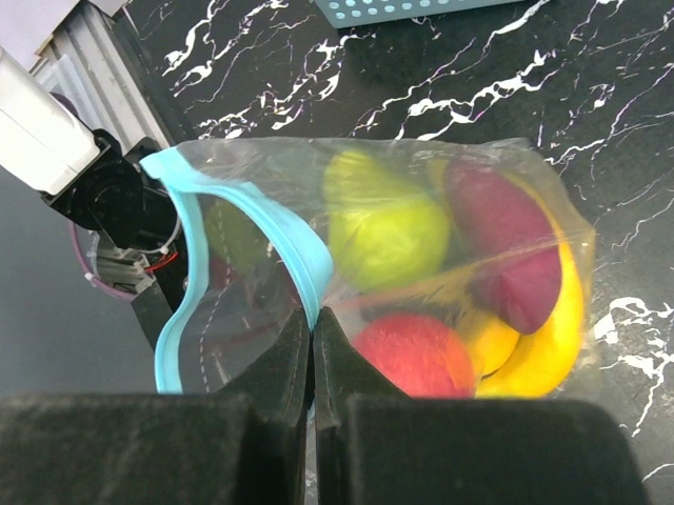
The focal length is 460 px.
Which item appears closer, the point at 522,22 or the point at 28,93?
the point at 28,93

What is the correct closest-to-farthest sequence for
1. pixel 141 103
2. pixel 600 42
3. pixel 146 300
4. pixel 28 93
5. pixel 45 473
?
pixel 45 473 → pixel 28 93 → pixel 600 42 → pixel 146 300 → pixel 141 103

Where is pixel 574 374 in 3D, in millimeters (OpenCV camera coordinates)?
(164, 84, 320)

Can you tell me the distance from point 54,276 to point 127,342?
139mm

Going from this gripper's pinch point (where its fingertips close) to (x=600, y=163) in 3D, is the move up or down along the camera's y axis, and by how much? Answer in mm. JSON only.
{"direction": "up", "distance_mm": 84}

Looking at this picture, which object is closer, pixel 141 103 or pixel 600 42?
pixel 600 42

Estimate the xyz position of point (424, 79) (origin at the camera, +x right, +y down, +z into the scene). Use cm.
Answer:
(7.4, -14.6, 39.0)

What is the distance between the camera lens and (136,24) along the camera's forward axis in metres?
0.52

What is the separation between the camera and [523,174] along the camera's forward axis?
1.129ft

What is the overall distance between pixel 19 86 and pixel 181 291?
0.746 ft

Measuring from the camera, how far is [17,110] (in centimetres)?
27.1

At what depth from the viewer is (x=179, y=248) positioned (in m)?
0.45

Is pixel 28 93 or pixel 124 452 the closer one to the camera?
pixel 124 452

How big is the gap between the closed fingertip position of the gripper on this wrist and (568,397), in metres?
0.25

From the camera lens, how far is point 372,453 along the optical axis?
0.03 meters

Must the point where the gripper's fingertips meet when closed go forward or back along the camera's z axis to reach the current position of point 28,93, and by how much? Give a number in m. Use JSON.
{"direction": "forward", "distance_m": 0.125}

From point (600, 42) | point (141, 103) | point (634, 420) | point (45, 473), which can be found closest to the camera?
point (45, 473)

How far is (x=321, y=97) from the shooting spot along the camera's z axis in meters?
0.42

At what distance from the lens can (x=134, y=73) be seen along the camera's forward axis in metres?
0.52

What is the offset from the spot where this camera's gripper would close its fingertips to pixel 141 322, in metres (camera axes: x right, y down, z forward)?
(-0.192, 0.051, 0.308)

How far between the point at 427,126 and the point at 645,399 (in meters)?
0.25

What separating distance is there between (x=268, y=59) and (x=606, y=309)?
0.37m

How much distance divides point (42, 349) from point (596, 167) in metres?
0.58

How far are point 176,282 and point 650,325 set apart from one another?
393mm

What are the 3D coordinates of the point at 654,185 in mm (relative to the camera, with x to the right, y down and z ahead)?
(218, -46, 321)

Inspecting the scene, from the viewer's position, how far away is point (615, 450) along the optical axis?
3.3cm

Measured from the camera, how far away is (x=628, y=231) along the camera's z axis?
12.70 inches
